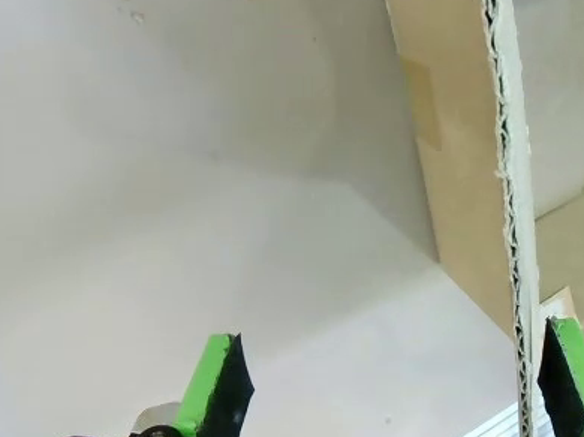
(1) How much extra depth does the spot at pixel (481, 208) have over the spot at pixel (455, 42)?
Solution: 4.6 centimetres
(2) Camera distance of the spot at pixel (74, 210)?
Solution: 25.7 centimetres
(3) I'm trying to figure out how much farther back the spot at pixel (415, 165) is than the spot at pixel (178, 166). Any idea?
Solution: 4.3 centimetres
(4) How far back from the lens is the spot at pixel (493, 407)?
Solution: 44.4 centimetres
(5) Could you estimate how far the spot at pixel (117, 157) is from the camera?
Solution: 25.3 centimetres
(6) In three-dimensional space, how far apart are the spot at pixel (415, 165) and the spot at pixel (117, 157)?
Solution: 16.6 centimetres
